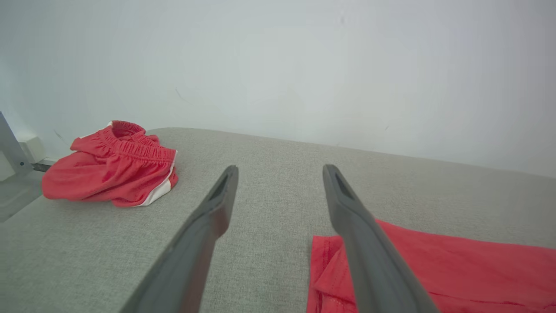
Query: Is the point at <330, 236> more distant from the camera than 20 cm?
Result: yes
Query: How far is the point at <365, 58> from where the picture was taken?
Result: 50.8 cm
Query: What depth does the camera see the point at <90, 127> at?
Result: 66.9 cm
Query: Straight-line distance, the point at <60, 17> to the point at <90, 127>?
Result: 31.3 cm
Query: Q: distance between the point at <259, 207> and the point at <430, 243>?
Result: 20.2 cm
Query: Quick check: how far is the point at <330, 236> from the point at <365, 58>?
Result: 46.4 cm
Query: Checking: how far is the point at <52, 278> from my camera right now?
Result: 17.9 cm
